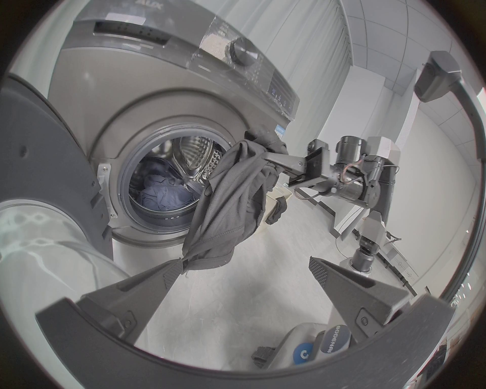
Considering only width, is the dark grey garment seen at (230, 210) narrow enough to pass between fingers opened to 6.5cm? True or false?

false

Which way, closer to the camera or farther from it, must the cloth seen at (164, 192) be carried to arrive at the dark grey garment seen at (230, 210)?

closer

